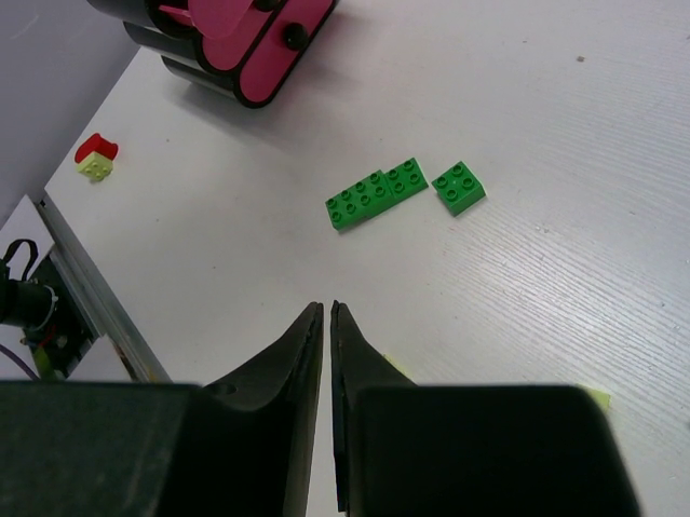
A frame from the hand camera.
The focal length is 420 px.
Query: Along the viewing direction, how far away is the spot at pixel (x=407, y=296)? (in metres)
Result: 0.366
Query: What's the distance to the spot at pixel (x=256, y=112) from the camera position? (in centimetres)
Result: 54.5
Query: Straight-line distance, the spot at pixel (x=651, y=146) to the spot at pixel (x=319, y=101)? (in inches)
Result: 13.1
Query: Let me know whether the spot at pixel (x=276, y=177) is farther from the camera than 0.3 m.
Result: Yep
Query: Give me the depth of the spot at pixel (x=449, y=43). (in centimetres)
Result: 43.4
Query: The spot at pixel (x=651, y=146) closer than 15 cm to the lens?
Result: Nope
